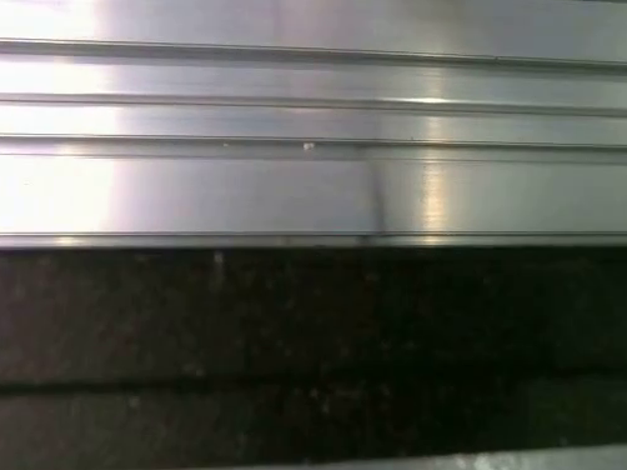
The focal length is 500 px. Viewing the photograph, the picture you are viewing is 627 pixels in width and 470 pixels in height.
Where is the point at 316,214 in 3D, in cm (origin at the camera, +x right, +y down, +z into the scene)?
(0.1, -0.9, 21.7)

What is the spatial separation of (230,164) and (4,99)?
9.9 centimetres

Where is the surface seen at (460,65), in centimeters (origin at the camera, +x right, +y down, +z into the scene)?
(6.9, -7.9, 22.8)

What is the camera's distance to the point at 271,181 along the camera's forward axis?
0.22 m

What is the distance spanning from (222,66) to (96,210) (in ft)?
0.27

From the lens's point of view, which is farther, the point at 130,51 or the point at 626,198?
the point at 626,198

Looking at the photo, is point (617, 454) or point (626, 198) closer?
point (617, 454)

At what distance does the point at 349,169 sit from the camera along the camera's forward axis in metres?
0.22

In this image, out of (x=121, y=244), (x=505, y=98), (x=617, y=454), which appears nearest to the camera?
(x=617, y=454)

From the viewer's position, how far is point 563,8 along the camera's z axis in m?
0.23

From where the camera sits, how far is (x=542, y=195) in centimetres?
22.9

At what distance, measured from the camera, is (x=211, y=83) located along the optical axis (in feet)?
0.70

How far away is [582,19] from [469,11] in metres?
0.06

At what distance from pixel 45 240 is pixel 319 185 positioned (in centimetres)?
11.7

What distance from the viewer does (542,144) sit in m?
0.23

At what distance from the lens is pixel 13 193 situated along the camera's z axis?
20.4cm

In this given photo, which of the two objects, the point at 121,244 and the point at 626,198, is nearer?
the point at 121,244

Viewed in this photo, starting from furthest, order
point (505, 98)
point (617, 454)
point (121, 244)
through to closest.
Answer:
1. point (505, 98)
2. point (121, 244)
3. point (617, 454)

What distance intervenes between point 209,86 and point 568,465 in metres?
0.20

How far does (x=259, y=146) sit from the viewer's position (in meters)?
0.22

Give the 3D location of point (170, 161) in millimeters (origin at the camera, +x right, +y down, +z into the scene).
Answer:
(-62, -32, 213)

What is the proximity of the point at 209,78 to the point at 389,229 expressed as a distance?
10.3 cm

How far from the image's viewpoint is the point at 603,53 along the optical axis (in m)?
0.23
